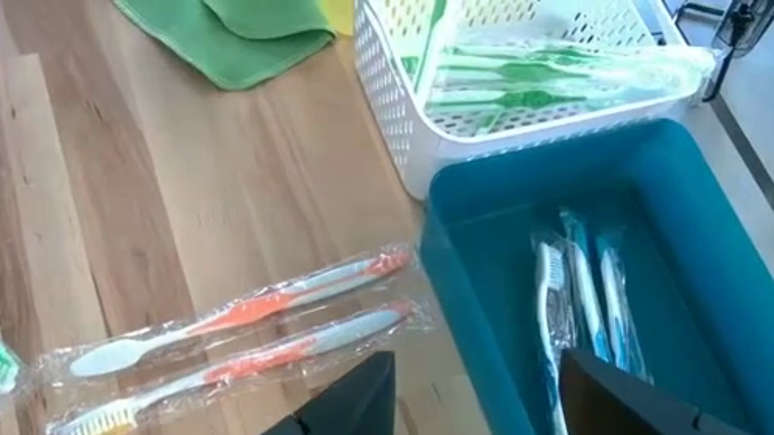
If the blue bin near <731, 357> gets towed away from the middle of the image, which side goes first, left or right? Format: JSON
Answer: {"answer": "right"}
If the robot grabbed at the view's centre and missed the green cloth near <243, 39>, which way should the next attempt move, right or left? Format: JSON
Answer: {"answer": "left"}
